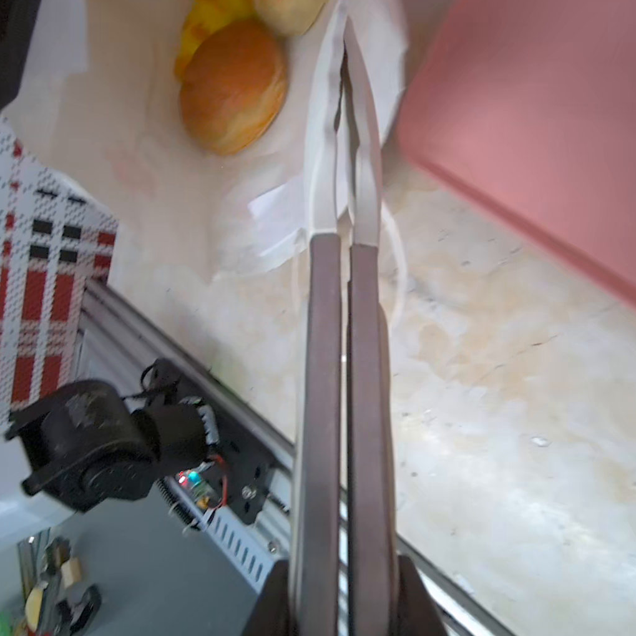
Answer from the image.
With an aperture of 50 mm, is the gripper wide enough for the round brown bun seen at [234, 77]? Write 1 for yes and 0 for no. 0
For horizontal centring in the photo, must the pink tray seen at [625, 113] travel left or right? left
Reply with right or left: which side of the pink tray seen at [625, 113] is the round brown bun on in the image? left
